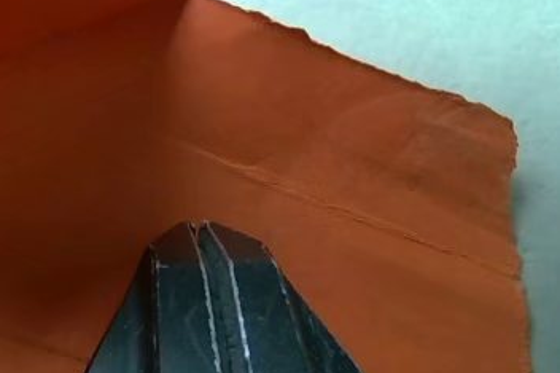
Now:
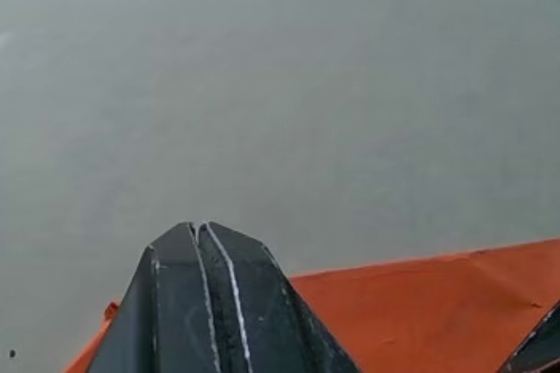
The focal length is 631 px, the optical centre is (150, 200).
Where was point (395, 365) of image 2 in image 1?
hidden
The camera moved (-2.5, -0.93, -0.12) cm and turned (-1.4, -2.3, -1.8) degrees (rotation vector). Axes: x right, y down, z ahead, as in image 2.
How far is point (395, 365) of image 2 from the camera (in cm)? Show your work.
Same point in image 1: hidden, so can't triangulate
Estimated depth ≈ 9.9 cm
